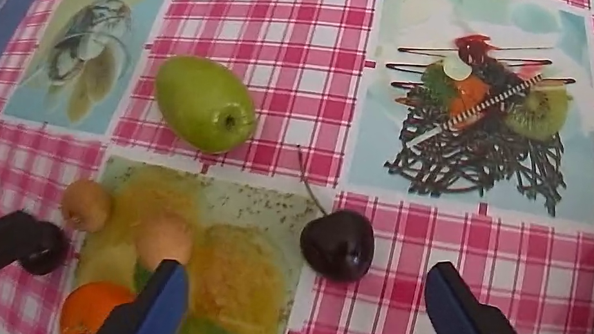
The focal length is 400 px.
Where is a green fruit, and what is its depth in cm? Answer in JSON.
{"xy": [203, 102], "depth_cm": 15.5}
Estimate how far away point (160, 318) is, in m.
0.086
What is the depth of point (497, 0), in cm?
18.2
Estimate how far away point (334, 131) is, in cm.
17.5
